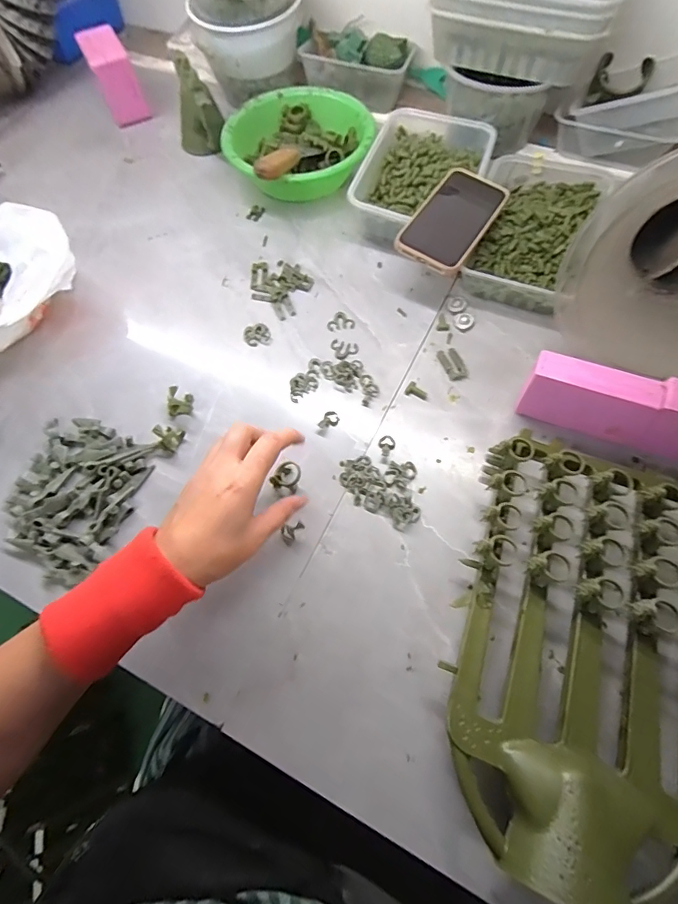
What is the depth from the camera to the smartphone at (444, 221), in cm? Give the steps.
Edge pixels: (480, 177), (421, 262)
Real size parallel to the image plane ≈ 12.0 cm
Apparent size = √((480 - 421)² + (262 - 177)²) = 103 px
Focal length ≈ 440 px
Depth = focal length · real size / apparent size = 440 · 12.0 / 103 = 51.3 cm
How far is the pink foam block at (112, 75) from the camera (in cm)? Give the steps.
Edge pixels: (92, 27), (138, 123)
Real size parallel to the image plane ≈ 16.8 cm
Apparent size = √((138 - 92)² + (123 - 27)²) = 106 px
Depth = focal length · real size / apparent size = 440 · 16.8 / 106 = 69.7 cm
